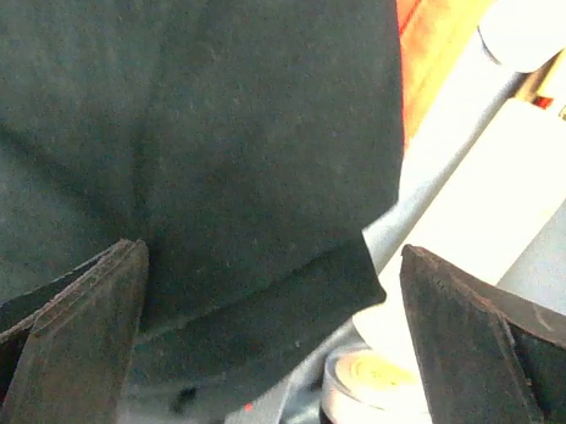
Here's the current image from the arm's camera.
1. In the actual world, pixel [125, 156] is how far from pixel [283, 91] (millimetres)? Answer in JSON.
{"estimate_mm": 62}
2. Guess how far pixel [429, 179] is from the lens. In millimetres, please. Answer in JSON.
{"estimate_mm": 221}
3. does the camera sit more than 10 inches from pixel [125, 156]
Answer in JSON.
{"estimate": false}
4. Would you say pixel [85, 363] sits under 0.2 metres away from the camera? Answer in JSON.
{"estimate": true}
